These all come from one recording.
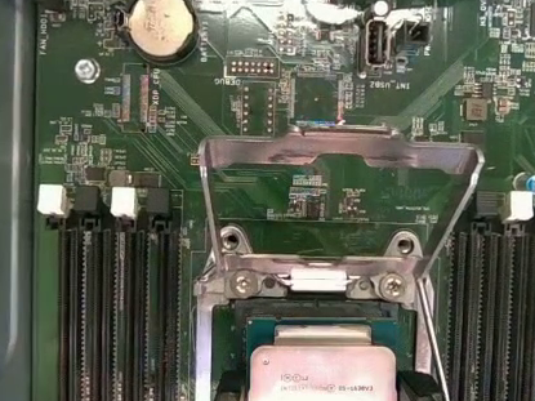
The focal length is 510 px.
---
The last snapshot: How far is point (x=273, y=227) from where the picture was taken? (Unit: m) about 0.165 metres
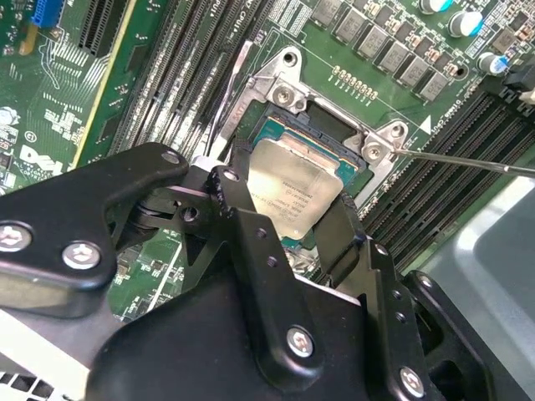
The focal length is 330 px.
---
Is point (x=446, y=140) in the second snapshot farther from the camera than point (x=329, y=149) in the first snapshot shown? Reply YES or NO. NO
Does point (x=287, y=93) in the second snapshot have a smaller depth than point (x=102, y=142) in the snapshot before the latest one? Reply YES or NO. YES
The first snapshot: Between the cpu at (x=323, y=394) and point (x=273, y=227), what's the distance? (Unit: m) about 0.053 metres
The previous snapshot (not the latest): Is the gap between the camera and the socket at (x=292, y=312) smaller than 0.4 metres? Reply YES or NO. YES
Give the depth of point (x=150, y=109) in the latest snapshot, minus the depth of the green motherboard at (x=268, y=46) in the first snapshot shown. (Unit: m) -0.022 metres
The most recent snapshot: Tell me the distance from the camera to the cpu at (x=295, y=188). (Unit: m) about 0.147 metres
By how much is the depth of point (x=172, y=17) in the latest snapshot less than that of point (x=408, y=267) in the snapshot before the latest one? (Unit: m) 0.039 metres
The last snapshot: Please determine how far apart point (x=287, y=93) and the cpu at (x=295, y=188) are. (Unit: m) about 0.041 metres
